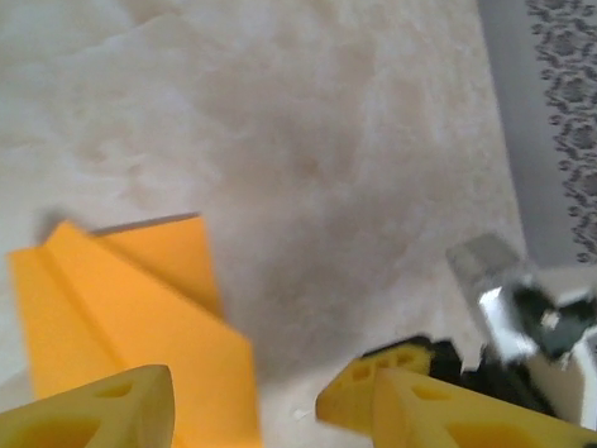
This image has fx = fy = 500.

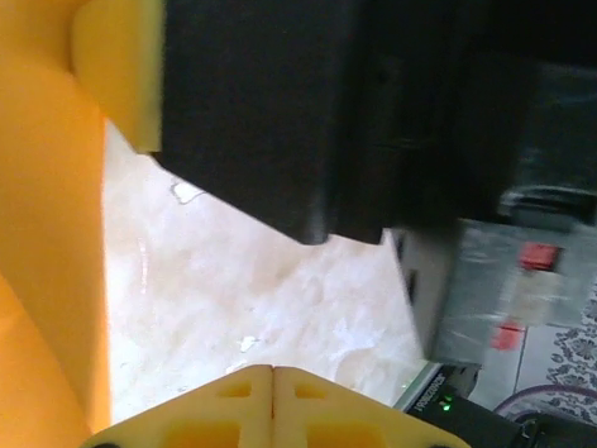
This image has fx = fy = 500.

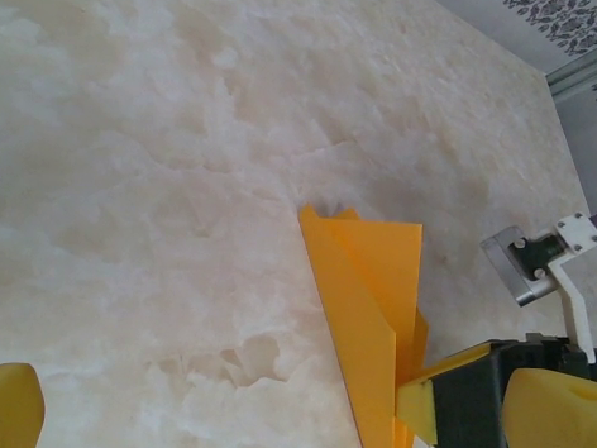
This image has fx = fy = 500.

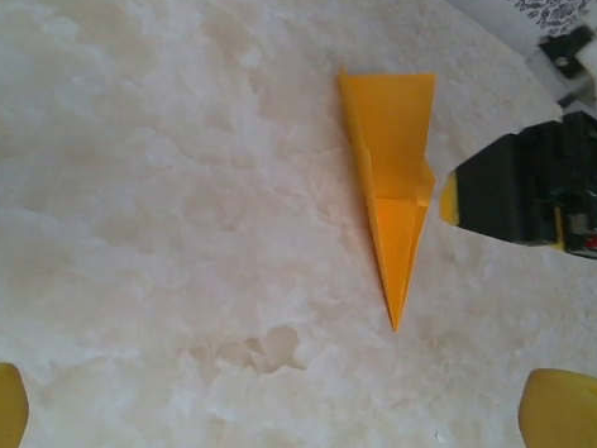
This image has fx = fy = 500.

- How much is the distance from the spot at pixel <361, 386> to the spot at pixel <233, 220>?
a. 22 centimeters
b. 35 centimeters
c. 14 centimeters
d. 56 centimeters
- c
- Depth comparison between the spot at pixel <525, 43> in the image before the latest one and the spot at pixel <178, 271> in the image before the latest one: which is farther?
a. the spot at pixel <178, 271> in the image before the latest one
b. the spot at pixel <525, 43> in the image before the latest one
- b
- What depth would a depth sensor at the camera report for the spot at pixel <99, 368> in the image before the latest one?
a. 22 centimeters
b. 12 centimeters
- a
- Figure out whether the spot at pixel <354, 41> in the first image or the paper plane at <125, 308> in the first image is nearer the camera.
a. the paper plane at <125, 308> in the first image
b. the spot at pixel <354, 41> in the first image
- a
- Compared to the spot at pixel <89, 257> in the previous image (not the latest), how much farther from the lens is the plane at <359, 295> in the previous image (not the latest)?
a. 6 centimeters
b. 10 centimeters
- a
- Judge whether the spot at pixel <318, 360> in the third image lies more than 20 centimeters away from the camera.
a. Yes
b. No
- a
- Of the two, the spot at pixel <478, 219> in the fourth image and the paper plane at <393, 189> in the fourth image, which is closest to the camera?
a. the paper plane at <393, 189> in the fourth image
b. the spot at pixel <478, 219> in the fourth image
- b
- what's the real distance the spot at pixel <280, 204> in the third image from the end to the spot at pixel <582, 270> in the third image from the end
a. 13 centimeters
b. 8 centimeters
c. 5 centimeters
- c
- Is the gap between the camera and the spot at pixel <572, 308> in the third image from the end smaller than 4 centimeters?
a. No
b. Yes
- a
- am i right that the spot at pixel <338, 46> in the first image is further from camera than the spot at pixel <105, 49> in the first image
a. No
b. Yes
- b
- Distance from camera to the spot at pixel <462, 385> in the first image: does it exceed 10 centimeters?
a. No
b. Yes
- b
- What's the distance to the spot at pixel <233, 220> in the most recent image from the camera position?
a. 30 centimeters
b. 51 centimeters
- a
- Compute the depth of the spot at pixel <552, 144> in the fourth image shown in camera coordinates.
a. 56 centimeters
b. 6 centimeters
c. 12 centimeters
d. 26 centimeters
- d
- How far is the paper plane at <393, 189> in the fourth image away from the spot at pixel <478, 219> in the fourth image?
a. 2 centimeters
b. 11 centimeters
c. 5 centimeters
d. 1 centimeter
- b
